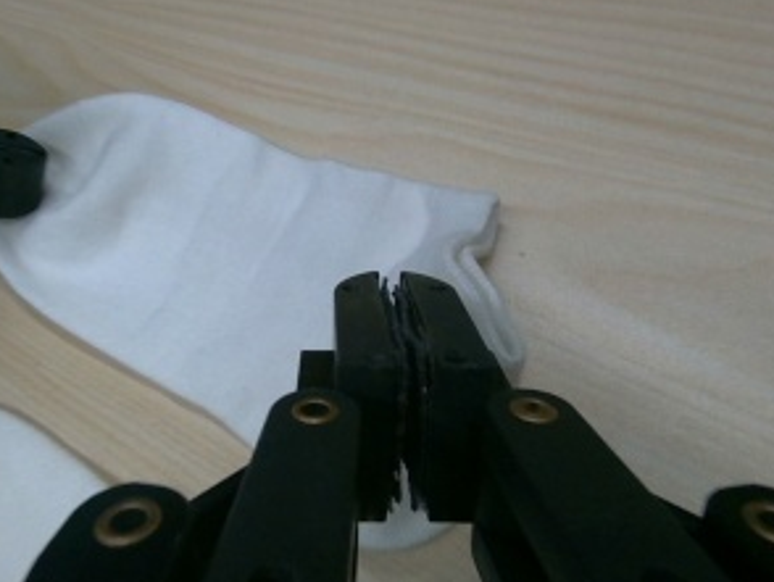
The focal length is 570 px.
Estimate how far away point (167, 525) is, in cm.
5.6
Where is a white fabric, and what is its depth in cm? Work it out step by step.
Pixel: (193, 238)
Opposite edges: (218, 416), (293, 156)
Size in the image = √((293 − 218)² + (416 − 156)²) = 271 px
Actual size ≈ 8.3 cm
Depth = focal length × actual size / size in the image = 570 × 8.3 / 271 = 17.5 cm
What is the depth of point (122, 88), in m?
0.219
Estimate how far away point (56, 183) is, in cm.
19.9
